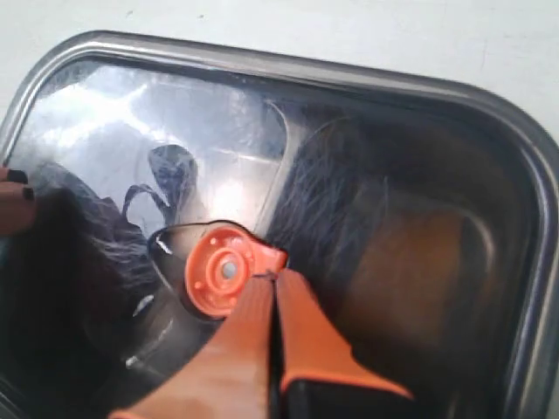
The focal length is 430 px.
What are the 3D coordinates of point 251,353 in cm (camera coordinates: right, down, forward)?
(-0.5, 2.9, 7.8)

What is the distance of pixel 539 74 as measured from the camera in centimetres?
17.6

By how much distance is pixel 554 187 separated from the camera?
0.508 ft

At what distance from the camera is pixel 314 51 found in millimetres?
225

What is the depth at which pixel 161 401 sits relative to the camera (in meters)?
0.063

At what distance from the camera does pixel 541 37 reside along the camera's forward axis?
18.1cm

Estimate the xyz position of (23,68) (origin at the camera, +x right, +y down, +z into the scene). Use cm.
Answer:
(-19.1, -9.3, 32.4)

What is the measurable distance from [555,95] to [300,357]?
0.156 m

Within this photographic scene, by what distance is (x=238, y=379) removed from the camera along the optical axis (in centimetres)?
7.0

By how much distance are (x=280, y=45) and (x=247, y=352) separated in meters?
0.191

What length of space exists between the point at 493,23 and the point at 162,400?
0.656 ft

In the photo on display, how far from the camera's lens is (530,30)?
0.602ft

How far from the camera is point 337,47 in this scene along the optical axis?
0.723ft

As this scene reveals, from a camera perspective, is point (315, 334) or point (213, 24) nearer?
point (315, 334)

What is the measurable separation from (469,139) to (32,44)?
1.053ft

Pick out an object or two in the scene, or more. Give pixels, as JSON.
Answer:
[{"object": "valve", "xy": [224, 270]}]

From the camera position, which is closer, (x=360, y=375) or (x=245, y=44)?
(x=360, y=375)

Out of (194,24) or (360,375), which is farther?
(194,24)
